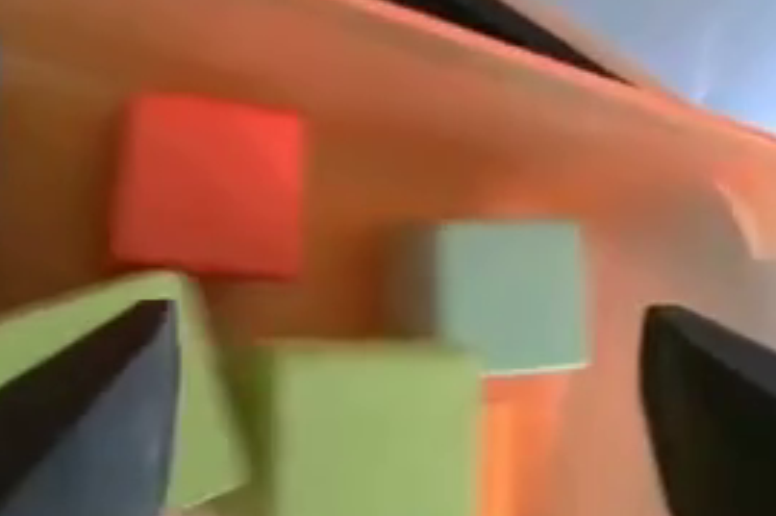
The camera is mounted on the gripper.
> If the image were mirrored left-to-right, which side would the red block seen at 214,154 be on relative to the green block seen at 362,410, right or left?
Options: left | right
right
> Which of the green block seen at 362,410 or the red block seen at 214,154 would a wiper moving downward from the image's top border reach sooner?
Options: the red block | the green block
the red block
> Ranking the objects by how close they appear to the image's bottom edge, closest first, does the red block seen at 214,154 rank above the green block seen at 362,410?
Options: no | yes
no
> Suppose a light puff of air blows the red block seen at 214,154 slightly toward the camera's left. Do the red block seen at 214,154 and the green block seen at 362,410 end up closer together or further apart?
Options: further apart | closer together
further apart
